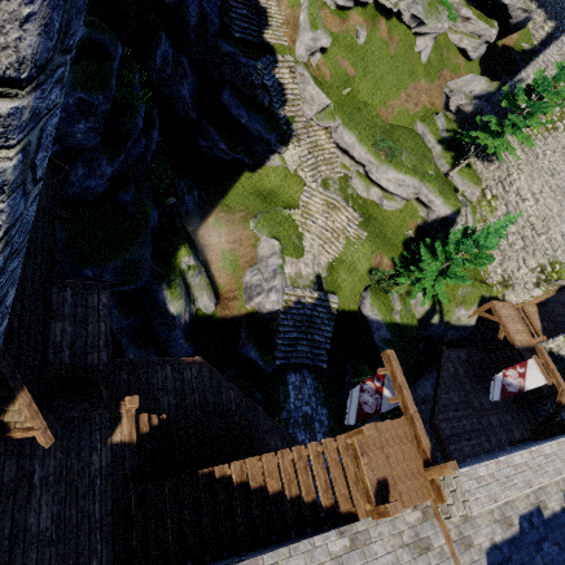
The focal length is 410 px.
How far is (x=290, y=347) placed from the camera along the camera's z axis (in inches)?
904

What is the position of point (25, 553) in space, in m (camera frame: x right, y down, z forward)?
(-5.15, 5.35, 8.82)

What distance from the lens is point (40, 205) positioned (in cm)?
820

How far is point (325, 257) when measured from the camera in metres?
25.9

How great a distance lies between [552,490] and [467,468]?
563 centimetres

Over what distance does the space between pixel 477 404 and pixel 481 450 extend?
266 centimetres

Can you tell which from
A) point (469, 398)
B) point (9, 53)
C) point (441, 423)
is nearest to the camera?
point (9, 53)

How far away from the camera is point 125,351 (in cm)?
1859

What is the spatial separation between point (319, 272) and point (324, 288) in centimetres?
99

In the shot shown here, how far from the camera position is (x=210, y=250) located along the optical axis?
23.2 m

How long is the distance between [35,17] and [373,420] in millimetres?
25250

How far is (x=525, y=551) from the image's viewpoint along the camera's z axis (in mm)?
12541

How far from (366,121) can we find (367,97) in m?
2.33

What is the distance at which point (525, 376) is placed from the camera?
18.9 m

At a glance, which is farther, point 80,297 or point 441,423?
point 441,423

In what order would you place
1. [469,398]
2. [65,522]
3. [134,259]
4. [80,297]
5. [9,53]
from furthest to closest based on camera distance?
[469,398] > [134,259] > [80,297] > [65,522] > [9,53]

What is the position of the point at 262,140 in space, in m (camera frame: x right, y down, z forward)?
(-1.21, -8.61, 24.08)

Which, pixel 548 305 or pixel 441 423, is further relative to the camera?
pixel 548 305

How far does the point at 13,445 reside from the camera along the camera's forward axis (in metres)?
9.48

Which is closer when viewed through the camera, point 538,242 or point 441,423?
point 441,423

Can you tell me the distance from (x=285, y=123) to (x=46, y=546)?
2220 cm

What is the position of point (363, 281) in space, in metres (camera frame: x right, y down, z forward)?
(5.11, -0.20, 26.49)

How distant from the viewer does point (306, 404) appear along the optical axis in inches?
895
